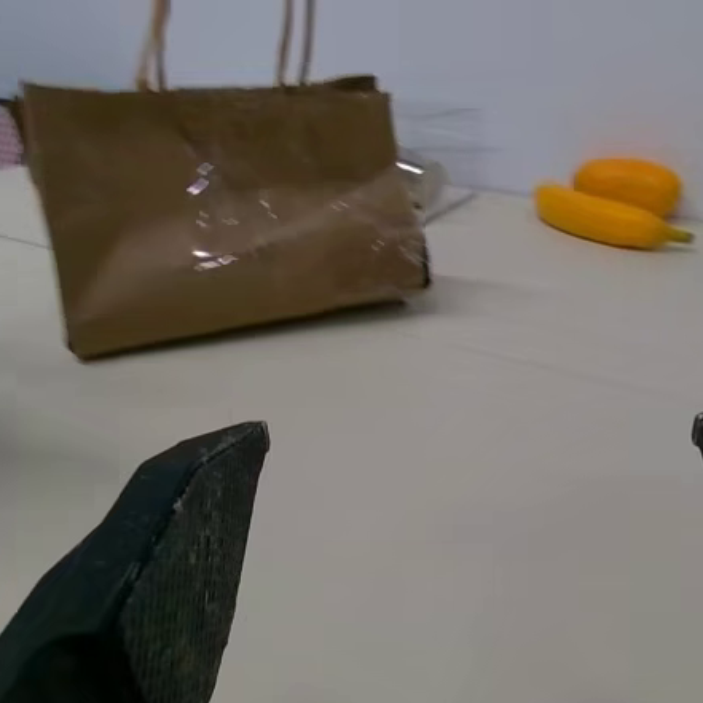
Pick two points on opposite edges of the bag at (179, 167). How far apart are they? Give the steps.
True span ≈ 20.1 cm
Edge pixels: (39, 194), (391, 129)
Span in pixels = √((391 - 39)² + (194 - 129)²) = 358 px
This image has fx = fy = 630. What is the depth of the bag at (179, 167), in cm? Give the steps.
Distance from the camera = focal length · true span / span in pixels = 630 · 20.1 / 358 = 35.4 cm
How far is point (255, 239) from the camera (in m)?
0.360
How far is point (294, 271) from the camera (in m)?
0.366
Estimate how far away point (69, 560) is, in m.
0.064
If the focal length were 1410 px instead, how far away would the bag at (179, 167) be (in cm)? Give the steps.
Distance from the camera = focal length · true span / span in pixels = 1410 · 20.1 / 358 = 79.2 cm
